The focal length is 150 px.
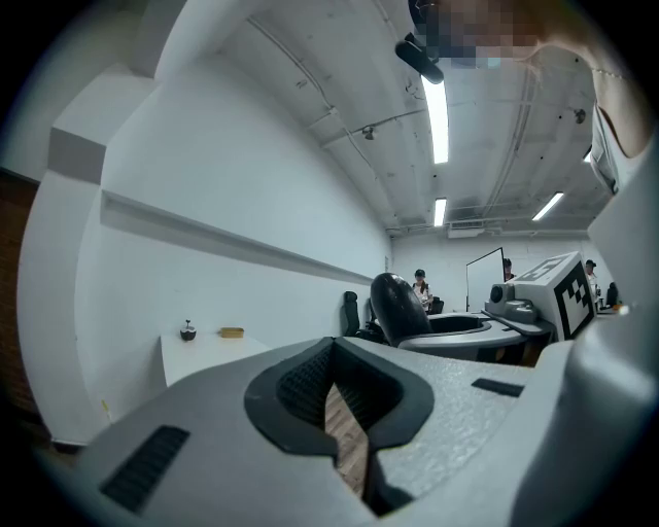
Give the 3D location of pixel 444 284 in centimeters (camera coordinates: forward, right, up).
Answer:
(368.2, 307.2, -61.4)

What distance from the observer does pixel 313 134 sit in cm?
173.9

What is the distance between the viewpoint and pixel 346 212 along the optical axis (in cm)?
235.2

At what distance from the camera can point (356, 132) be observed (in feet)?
5.04

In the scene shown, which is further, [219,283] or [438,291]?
[438,291]

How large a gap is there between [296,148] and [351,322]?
250.1 centimetres

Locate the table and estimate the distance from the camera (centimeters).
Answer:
(205, 354), 60.8 centimeters

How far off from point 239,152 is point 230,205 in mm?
463

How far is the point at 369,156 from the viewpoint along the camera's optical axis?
7.124ft

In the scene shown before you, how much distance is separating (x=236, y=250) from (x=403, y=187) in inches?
121.44

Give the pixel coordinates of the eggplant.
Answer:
(396, 306)

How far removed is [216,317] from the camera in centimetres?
95.7

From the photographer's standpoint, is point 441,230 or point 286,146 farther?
point 441,230

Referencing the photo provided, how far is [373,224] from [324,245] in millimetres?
1893

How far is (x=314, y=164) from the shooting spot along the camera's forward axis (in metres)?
1.75

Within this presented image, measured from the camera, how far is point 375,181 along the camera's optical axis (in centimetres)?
257.6

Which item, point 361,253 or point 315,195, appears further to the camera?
point 361,253

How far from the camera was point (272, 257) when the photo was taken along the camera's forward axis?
4.641 feet

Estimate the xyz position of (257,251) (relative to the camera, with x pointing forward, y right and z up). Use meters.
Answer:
(1.286, -0.651, 0.094)
